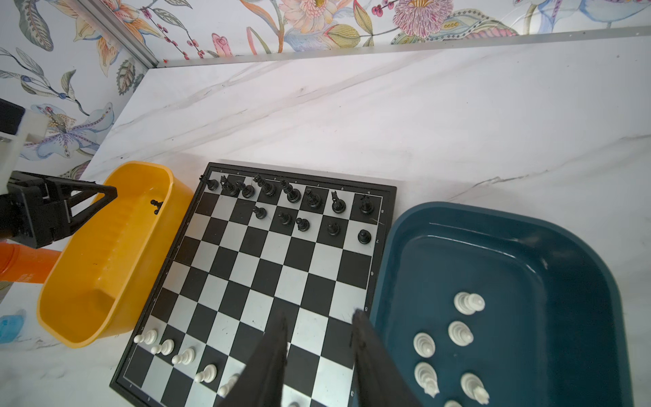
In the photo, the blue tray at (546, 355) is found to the right of the gripper.
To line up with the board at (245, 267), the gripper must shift left.
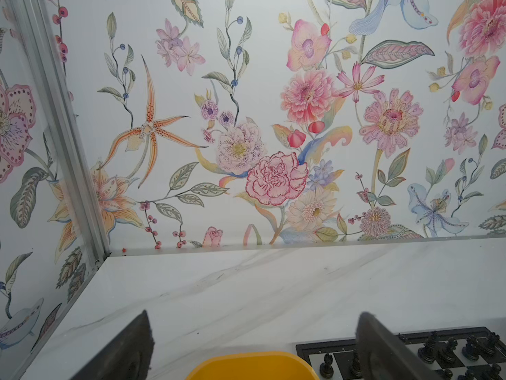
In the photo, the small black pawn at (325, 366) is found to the right of the gripper.
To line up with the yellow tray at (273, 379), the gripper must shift right.
